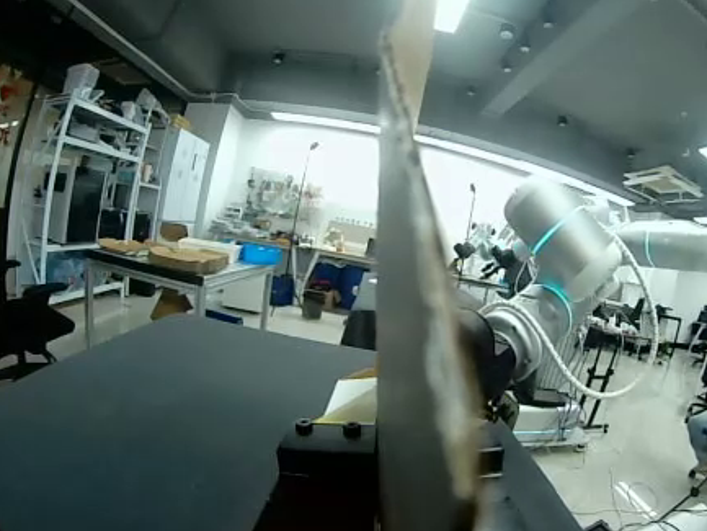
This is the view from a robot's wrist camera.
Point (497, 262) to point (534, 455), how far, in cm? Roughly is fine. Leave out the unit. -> 111
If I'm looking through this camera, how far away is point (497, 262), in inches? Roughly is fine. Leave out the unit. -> 56
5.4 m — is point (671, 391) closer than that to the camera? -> Yes
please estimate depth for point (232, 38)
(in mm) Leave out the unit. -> 3565
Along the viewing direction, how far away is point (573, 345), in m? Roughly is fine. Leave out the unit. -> 1.71
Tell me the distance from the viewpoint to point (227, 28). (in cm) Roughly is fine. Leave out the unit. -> 332
